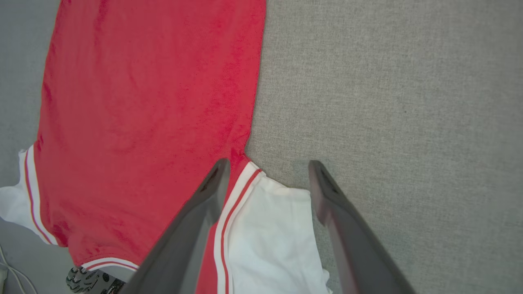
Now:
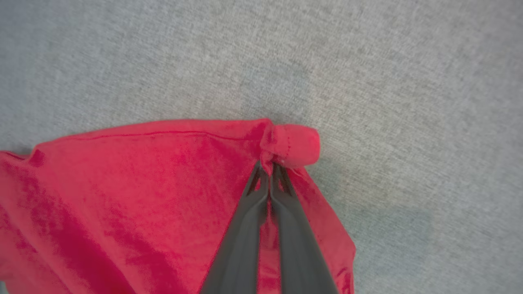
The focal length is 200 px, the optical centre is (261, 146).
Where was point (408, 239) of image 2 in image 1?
[276, 71]
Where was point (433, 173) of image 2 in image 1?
[272, 32]
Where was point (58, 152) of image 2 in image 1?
[98, 96]
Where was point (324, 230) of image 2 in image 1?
[225, 79]
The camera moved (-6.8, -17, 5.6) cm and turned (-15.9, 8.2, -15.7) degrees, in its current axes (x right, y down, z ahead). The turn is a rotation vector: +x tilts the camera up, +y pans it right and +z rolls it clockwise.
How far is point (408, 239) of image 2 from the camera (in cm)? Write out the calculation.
Same point in image 1: (276, 71)
Lens distortion: small
Corrected for the turn = (276, 71) rotated by (15.9, -8.2, 15.7) degrees = (279, 4)
Disparity in y = 4 - 239 = -235 px
Pixels from centre = 4 - 146 = -142 px
Depth = (focal length * move down - pixels from centre * move ahead) / disparity = (200 * (-17) - (-142) * 5.6) / (-235) = (-3400 - (-795.2)) / (-235) = -2604.8 / (-235) = 11.1 cm
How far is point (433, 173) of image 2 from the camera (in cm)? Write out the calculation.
Same point in image 1: (272, 32)
Lens distortion: small
Corrected for the turn = (272, 32) rotated by (15.9, -8.2, 15.7) degrees = (289, -50)
Disparity in y = -50 - 173 = -223 px
Pixels from centre = -50 - 146 = -196 px
Depth = (focal length * move down - pixels from centre * move ahead) / disparity = (200 * (-17) - (-196) * 5.6) / (-223) = (-3400 - (-1097.6)) / (-223) = -2302.4 / (-223) = 10.3 cm
